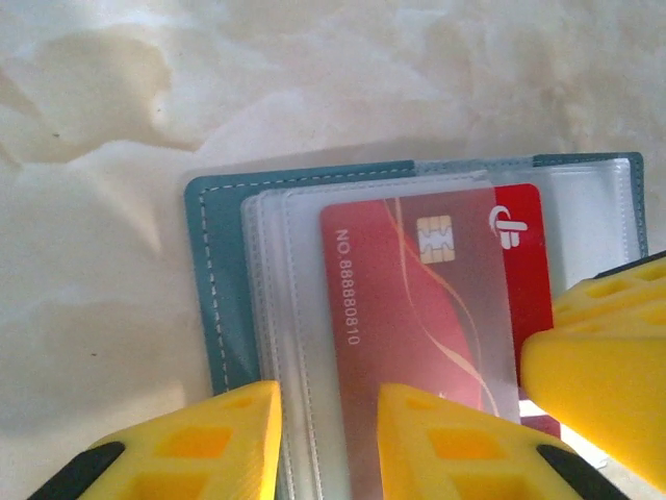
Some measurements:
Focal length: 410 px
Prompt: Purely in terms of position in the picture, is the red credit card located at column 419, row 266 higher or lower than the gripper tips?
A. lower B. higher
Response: B

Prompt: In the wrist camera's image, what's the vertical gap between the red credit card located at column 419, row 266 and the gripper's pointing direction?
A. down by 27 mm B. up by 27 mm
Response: B

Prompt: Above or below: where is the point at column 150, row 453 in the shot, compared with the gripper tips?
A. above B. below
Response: B

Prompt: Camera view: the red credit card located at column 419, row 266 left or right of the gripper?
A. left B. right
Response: B

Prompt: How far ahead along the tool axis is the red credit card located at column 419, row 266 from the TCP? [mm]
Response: 16 mm

